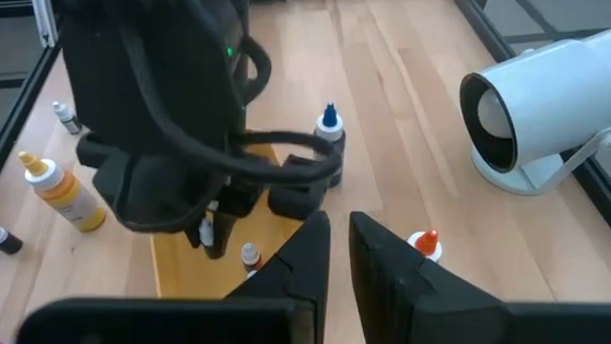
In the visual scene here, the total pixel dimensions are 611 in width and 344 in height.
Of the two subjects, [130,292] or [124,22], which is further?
[130,292]

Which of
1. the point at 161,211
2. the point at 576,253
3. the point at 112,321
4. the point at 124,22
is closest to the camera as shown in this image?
the point at 112,321

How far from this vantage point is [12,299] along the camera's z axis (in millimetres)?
353

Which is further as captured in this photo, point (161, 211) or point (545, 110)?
point (545, 110)

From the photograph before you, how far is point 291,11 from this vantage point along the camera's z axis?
0.66 metres

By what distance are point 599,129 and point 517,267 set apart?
0.499 feet

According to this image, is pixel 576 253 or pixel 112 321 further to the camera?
pixel 576 253

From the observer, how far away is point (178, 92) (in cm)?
14.4

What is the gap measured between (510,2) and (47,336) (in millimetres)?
2896

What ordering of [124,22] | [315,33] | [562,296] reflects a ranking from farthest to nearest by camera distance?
[315,33]
[562,296]
[124,22]

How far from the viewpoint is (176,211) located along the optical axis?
0.19 meters

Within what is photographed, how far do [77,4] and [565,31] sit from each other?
2695 mm

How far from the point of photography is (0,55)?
2.10 m

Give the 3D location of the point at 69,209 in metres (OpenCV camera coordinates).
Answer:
(-0.241, 0.038, 0.359)

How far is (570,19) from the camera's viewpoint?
219.6 centimetres

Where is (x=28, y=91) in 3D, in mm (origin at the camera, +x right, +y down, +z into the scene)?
(-419, -123, 534)

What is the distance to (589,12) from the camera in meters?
2.23

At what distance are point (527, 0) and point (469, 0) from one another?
2207 millimetres

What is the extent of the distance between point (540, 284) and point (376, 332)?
14.15 inches

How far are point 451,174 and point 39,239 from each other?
0.48 metres

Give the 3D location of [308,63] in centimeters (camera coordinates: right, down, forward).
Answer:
(0.5, -17.2, 56.8)

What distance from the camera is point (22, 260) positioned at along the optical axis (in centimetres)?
37.7

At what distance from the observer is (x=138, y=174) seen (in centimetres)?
18.3
